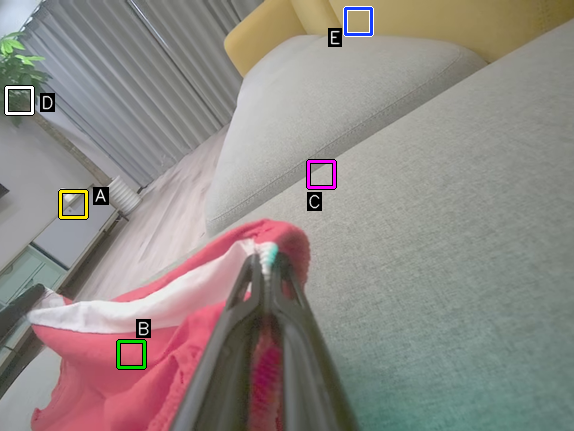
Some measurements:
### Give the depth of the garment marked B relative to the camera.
Approximately 162 millimetres.

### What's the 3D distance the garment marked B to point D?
~3641 millimetres

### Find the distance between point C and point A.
approx 2798 millimetres

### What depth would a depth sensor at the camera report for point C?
Maybe 334 millimetres.

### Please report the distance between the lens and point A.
2406 millimetres, roughly.

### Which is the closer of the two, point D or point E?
Point E is the nearer one.

